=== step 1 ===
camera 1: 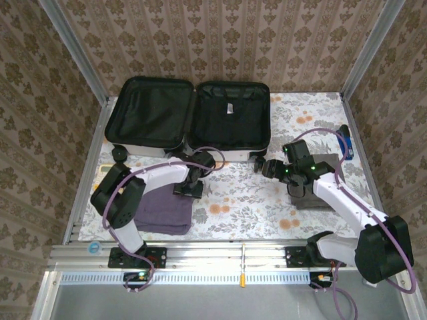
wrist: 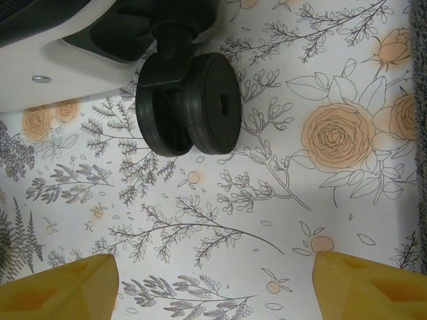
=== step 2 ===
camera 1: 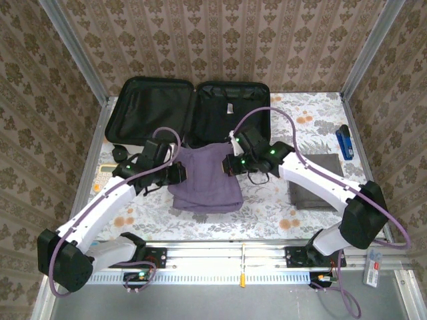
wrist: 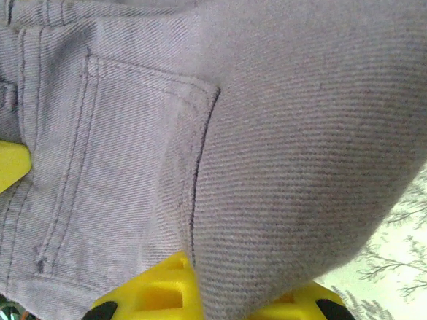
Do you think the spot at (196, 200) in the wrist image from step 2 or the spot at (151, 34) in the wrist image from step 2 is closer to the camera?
the spot at (196, 200) in the wrist image from step 2

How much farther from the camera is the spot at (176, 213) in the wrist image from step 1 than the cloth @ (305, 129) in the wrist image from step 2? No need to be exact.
15 cm

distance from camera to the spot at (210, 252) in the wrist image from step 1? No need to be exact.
20 cm

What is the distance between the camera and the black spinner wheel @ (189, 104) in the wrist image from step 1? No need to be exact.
14 cm

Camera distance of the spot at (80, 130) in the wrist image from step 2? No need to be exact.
15 cm

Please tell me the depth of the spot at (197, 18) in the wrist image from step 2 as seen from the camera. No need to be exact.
13 cm

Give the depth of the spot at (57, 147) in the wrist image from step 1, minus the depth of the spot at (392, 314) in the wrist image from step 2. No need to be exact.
5 cm

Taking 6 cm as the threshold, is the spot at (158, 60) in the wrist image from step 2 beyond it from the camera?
yes

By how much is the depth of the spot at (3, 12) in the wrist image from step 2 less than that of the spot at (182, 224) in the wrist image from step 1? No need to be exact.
6 cm

